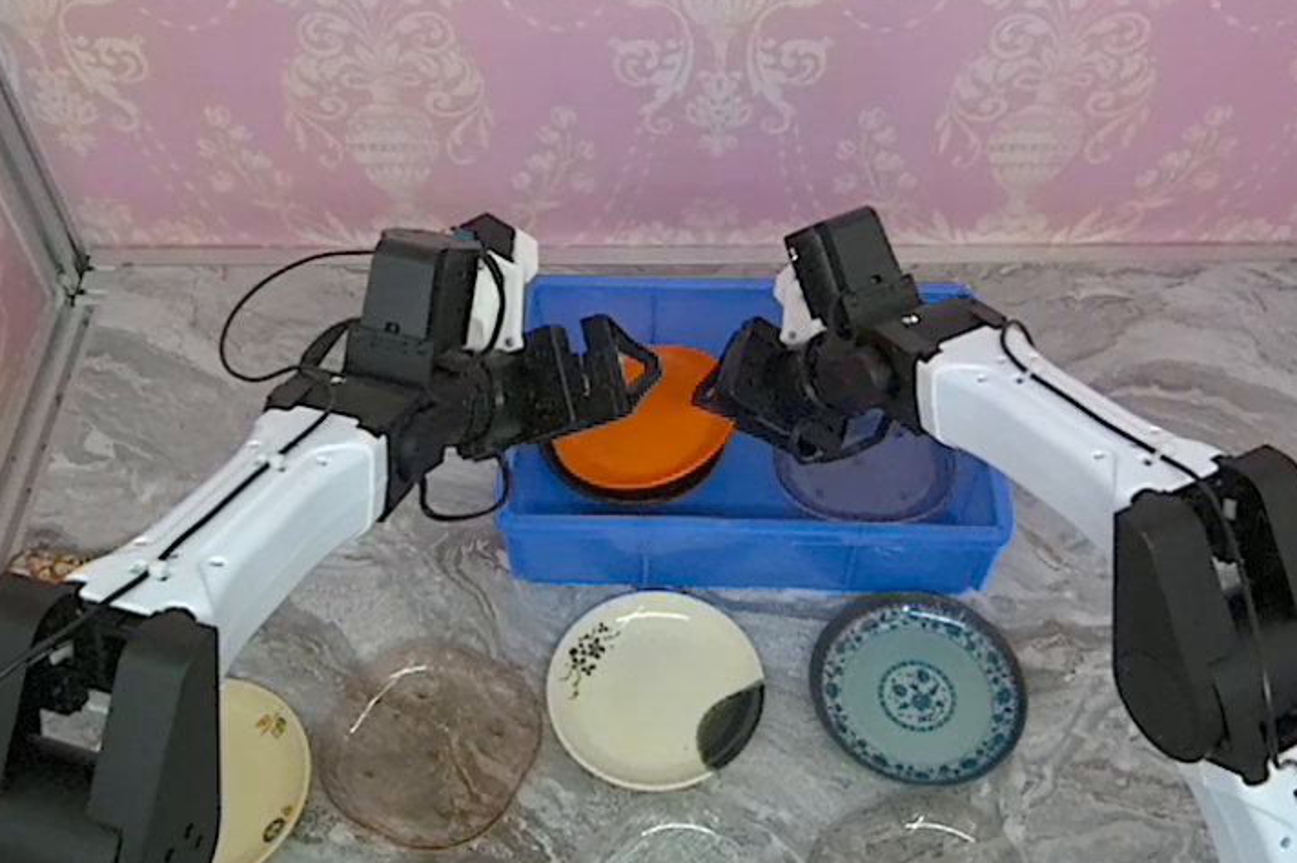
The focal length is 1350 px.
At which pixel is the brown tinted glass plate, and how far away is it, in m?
(430, 745), 0.943 m
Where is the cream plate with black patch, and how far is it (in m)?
(656, 689), 0.960 m
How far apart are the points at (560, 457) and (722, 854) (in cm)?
32.5
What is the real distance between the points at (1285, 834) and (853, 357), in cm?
33.5
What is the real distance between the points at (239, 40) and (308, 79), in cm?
6.2
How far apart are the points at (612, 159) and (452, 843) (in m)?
0.59
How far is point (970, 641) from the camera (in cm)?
97.7
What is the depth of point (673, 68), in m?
1.12
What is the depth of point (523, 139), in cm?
117.1
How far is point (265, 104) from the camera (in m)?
1.15
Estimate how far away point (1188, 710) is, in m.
0.61
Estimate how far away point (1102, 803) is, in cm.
91.3
